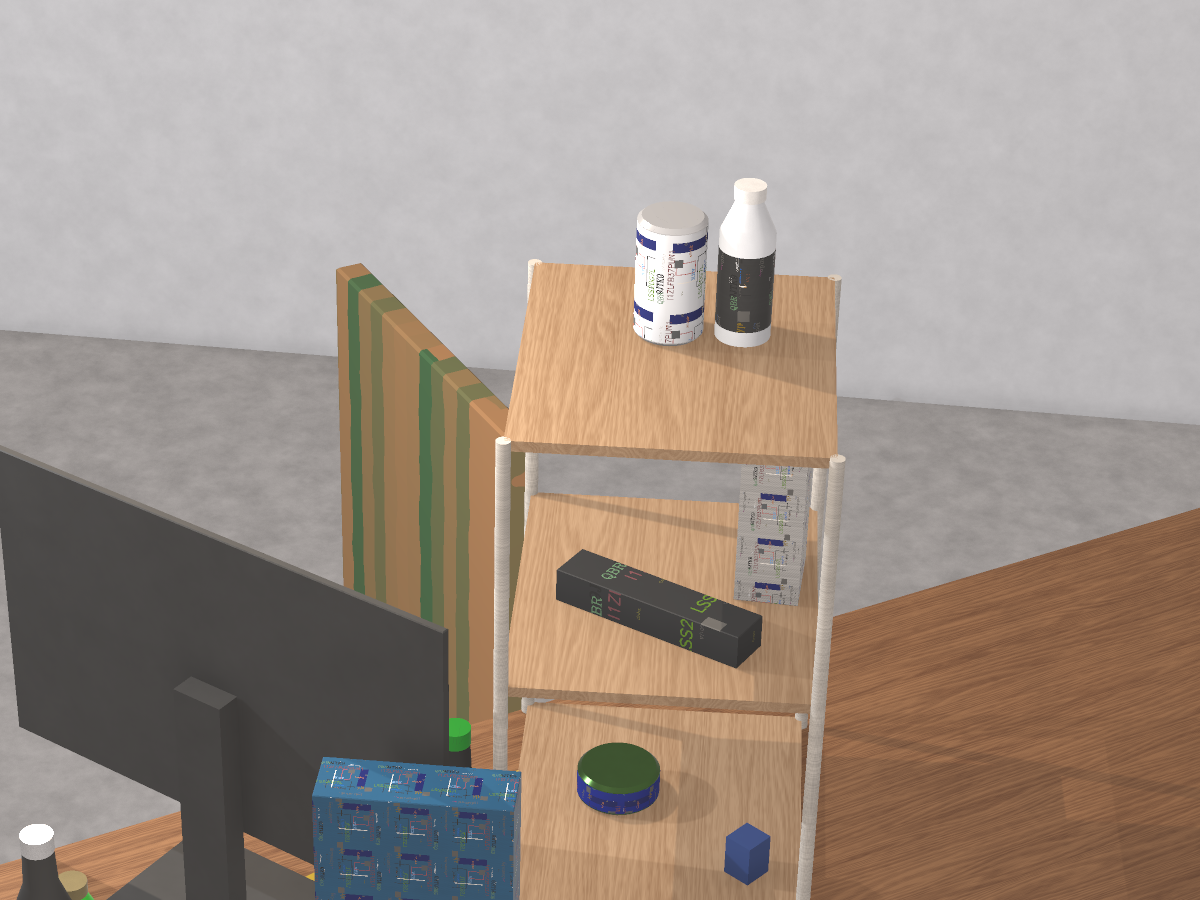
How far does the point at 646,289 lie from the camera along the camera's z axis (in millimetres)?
2675

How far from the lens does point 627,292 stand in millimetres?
2791

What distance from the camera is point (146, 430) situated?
17.777 ft

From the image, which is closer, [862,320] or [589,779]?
[589,779]

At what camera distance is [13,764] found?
452.8 centimetres

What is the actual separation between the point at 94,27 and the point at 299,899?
9.547ft

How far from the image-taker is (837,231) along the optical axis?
213.29 inches

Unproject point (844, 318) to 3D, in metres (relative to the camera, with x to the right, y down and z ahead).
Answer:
(0.466, -0.251, 5.509)

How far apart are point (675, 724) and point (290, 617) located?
0.647 meters

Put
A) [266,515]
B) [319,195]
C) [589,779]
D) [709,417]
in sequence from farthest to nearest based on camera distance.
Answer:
[319,195] > [266,515] > [589,779] > [709,417]

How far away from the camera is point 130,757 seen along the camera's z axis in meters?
2.784

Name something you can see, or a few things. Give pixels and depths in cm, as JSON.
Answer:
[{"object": "can", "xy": [618, 778], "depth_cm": 294.3}]

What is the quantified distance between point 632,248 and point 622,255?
2.5 cm

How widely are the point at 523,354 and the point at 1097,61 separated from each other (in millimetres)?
2754

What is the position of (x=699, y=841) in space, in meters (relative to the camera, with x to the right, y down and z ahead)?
(0.100, 0.395, 2.914)

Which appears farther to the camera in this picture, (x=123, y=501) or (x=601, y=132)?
(x=601, y=132)

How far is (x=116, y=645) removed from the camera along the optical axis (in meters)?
2.722

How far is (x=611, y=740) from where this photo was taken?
305.7cm
